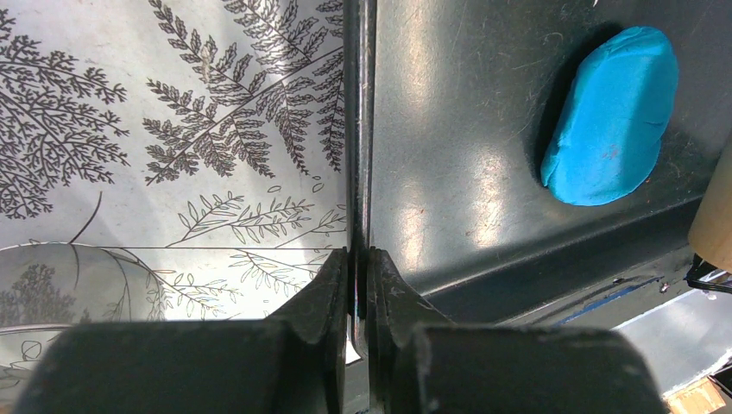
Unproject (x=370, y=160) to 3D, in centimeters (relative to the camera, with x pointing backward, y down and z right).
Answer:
(-13.5, -1.8, 0.1)

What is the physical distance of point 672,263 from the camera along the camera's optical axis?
32.4cm

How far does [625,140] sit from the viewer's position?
0.16m

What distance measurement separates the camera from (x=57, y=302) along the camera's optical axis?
11.3 cm

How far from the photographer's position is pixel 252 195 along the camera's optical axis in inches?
5.39

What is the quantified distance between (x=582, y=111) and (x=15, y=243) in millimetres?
206

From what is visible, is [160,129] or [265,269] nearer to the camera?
[160,129]

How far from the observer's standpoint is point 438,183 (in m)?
0.16

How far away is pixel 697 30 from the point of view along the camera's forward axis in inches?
6.83

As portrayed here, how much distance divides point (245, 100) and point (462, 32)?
3.05 inches

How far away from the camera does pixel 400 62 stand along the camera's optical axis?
126 millimetres

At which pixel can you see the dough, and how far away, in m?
(613, 116), 0.156 m

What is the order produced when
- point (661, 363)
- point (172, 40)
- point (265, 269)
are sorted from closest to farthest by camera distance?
1. point (172, 40)
2. point (265, 269)
3. point (661, 363)

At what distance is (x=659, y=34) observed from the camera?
144 millimetres

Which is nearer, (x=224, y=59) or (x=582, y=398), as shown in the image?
(x=582, y=398)

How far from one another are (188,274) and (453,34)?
0.439ft

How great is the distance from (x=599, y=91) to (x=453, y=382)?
0.16m

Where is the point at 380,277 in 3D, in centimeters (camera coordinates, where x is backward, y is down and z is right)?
(-10.6, 1.9, 0.4)
